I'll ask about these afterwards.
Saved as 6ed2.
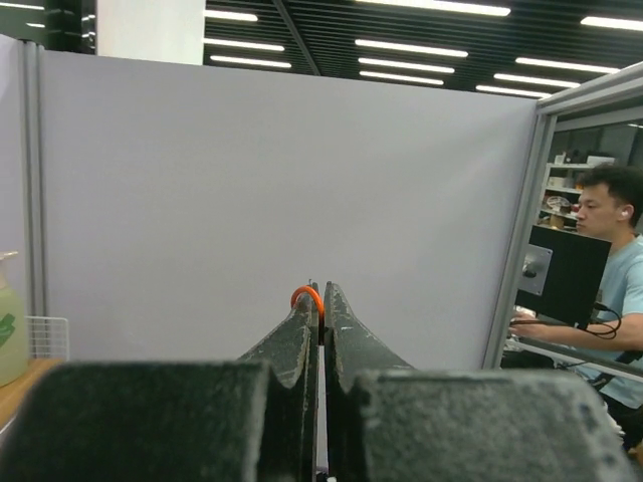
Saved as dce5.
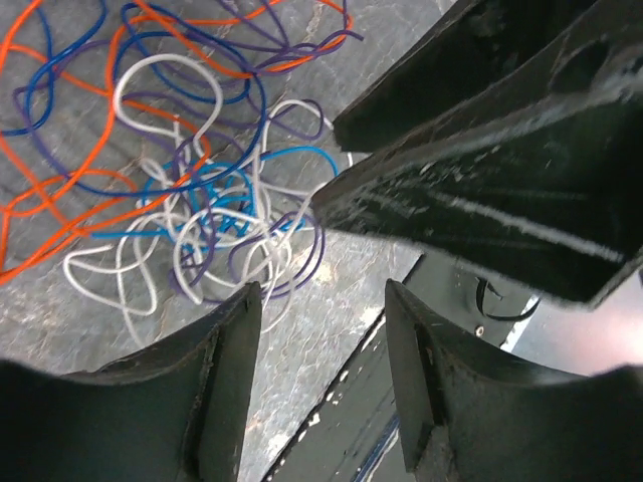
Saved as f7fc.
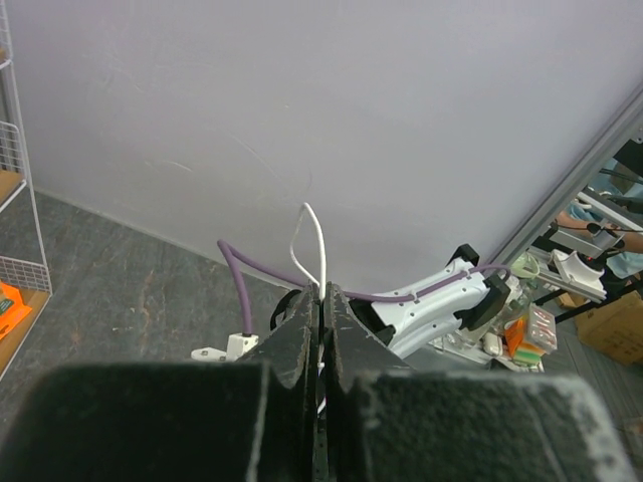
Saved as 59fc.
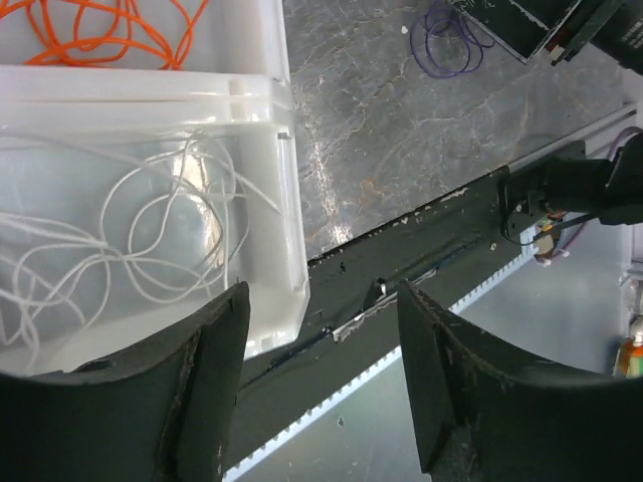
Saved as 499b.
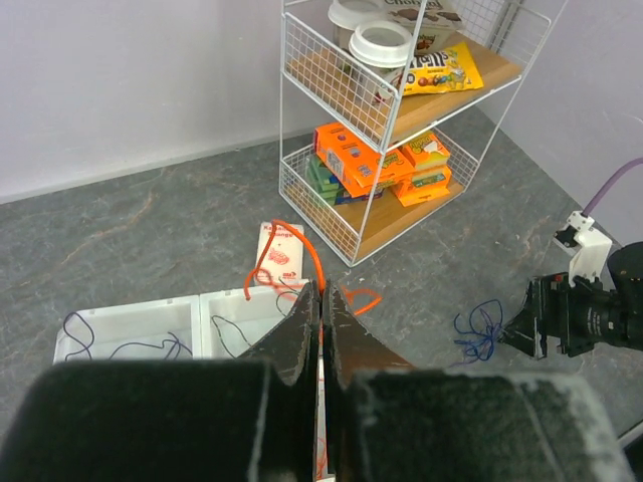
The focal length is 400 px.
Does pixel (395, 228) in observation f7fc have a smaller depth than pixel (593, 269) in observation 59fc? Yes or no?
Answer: no
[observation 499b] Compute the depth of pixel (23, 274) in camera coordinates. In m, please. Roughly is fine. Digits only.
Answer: 0.57
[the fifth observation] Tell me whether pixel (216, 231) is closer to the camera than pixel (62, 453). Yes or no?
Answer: no
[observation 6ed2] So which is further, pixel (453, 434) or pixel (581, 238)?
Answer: pixel (581, 238)
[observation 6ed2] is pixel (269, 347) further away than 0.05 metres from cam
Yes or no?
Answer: yes
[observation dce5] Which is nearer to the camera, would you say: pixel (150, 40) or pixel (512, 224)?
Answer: pixel (512, 224)
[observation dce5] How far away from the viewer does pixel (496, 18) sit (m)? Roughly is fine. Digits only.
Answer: 0.10
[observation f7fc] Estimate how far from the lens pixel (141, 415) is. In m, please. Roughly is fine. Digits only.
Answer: 0.03
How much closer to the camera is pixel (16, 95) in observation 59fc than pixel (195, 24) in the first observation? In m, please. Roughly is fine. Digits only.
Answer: 1.20
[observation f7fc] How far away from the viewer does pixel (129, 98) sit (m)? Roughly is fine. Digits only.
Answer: 0.71
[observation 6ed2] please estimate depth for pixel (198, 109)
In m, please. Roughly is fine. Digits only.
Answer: 0.79
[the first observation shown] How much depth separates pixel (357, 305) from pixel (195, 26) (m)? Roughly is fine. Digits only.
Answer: 0.48
